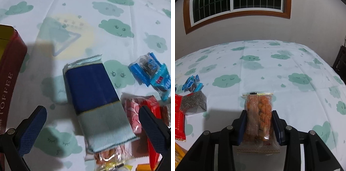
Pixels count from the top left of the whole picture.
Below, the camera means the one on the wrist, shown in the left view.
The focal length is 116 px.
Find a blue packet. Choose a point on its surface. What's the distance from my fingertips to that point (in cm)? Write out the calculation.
Where the fingertips would meet: at (92, 104), depth ≈ 13.1 cm
Blue packet: at (93, 89), depth ≈ 13.6 cm
Ahead = object depth − fingertip depth = 13.6 − 13.1 = 0.5 cm
Right of the fingertips ≈ 0.1 cm
Down from the fingertips ≈ -1.7 cm
Distance = √(ahead² + right² + down²) = √(0.5² + 0.1² + (-1.7)²) = 1.8 cm
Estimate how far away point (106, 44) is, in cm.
18.5
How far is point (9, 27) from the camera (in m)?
0.113
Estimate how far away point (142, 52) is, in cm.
19.5
